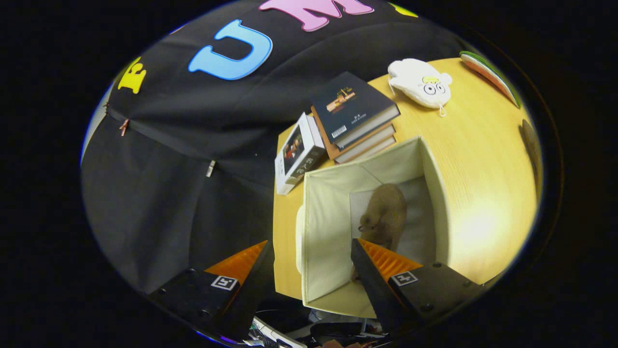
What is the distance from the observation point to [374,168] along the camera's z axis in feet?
0.820

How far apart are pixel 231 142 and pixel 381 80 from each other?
2.682 ft

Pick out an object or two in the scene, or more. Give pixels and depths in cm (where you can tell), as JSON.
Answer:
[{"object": "brown plush toy", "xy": [384, 214]}, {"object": "open cream fabric storage box", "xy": [329, 226], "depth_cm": 29.4}, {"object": "wooden table", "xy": [482, 159]}, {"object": "white plush toy", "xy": [420, 84], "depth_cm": 23.9}]

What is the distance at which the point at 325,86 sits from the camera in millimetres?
439

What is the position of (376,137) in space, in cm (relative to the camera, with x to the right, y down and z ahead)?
(14.5, -11.0, 32.8)

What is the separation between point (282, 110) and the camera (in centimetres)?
67.7

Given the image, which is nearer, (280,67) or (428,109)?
(428,109)

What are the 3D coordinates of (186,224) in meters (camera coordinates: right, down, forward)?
(-0.658, 0.260, 0.595)

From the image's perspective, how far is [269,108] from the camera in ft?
2.150

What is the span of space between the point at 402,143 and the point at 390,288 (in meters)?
0.186

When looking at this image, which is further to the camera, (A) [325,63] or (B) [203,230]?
(B) [203,230]

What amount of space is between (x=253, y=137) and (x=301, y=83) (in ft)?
1.390

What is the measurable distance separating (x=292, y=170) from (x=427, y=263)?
0.460m

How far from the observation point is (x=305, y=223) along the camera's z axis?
0.248 meters

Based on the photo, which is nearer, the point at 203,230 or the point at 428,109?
the point at 428,109

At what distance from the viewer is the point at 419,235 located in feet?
0.791

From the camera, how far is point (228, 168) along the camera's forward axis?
913mm

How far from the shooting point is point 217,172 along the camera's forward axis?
86.2 centimetres
